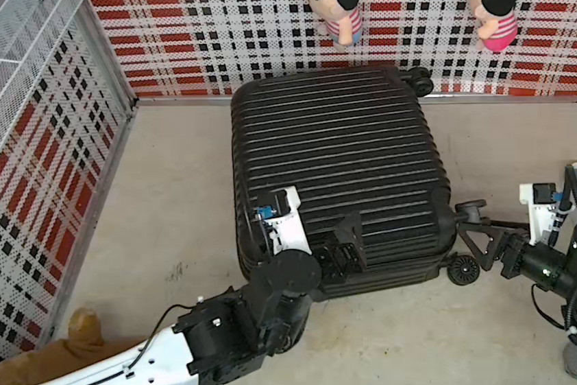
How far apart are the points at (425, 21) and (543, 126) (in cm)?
38.1
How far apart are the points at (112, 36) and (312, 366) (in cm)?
82.8
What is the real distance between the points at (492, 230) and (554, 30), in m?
0.62
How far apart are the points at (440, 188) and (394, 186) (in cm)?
7.6
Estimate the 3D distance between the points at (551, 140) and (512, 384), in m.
0.57
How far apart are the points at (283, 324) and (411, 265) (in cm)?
32.0
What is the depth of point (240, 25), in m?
1.13
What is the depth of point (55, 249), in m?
0.98
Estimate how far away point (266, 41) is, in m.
1.17
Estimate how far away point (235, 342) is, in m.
0.53
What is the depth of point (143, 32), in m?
1.13
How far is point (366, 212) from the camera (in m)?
0.78
